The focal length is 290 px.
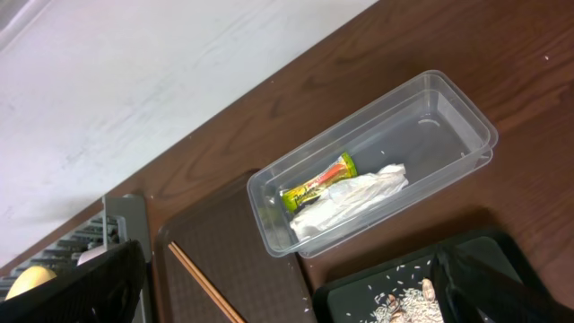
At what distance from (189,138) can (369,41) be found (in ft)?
1.479

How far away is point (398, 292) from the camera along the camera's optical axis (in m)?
0.399

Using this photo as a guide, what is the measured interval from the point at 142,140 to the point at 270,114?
0.307m

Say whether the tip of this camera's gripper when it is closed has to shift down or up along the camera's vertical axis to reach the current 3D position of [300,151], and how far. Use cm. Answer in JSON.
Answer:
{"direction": "up", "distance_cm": 4.9}

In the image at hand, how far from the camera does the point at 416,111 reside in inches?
18.32

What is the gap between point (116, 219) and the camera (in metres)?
0.614

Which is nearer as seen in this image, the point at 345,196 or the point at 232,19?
the point at 345,196

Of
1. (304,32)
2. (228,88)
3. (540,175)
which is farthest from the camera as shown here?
(228,88)

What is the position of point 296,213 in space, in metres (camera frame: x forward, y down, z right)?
(0.493, 0.089, 0.020)

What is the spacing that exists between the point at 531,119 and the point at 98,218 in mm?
808

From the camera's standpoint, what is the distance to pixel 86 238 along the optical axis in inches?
26.52

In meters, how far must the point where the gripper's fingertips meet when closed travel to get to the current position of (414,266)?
0.372

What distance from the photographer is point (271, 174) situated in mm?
469

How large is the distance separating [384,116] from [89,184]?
2.338 ft

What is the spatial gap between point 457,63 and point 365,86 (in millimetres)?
150

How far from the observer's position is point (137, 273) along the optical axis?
0.310ft

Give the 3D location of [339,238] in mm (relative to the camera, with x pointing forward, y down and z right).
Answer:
(461, 123, 87)

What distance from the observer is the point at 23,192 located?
2.197 feet

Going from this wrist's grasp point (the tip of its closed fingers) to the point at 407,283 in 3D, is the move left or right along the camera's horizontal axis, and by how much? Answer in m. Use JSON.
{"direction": "right", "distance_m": 0.170}

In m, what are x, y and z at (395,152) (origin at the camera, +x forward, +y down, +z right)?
(0.465, -0.012, 0.177)

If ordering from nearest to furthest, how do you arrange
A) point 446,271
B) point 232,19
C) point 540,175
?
point 446,271 < point 540,175 < point 232,19

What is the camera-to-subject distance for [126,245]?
9.1 cm

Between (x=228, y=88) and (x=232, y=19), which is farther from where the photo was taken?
(x=228, y=88)

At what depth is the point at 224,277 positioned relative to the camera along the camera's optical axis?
0.533 m

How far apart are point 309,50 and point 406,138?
0.942 feet

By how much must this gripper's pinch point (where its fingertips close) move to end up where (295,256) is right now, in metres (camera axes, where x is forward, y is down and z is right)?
(0.390, 0.125, 0.019)

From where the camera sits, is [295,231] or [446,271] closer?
[446,271]
